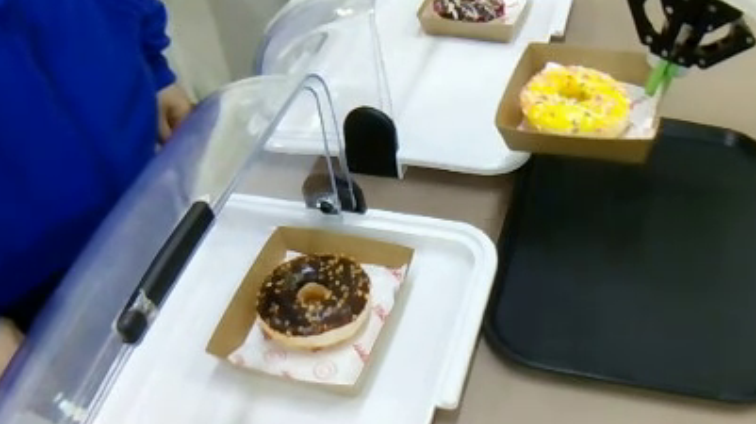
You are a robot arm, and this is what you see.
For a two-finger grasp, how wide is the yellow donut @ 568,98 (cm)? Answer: about 9.2 cm
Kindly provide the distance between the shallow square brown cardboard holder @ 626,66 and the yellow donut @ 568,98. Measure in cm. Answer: about 10.3 cm
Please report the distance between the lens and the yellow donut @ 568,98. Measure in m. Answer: about 0.567 m
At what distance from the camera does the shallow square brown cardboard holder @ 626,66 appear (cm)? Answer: about 62.4 cm
